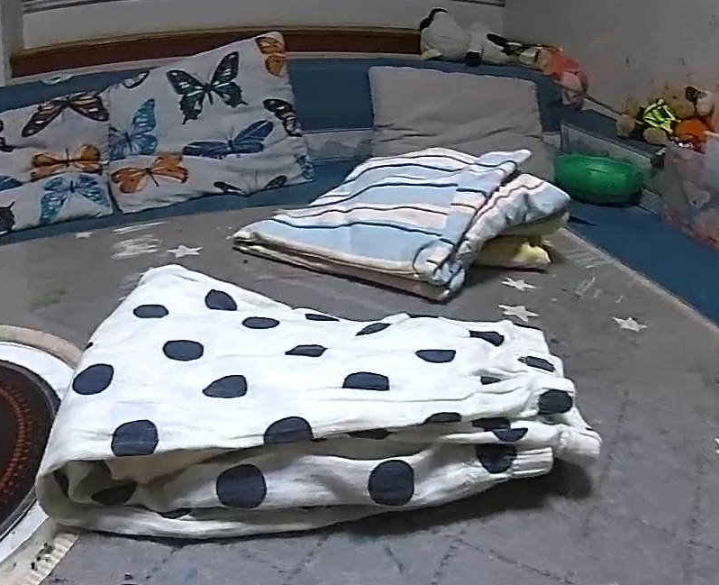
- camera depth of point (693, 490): 30.6 centimetres
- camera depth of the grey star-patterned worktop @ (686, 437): 35.0 centimetres
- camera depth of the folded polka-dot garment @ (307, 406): 27.5 centimetres
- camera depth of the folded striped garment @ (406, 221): 52.3 centimetres
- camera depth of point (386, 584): 24.9 centimetres
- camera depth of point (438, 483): 27.6 centimetres
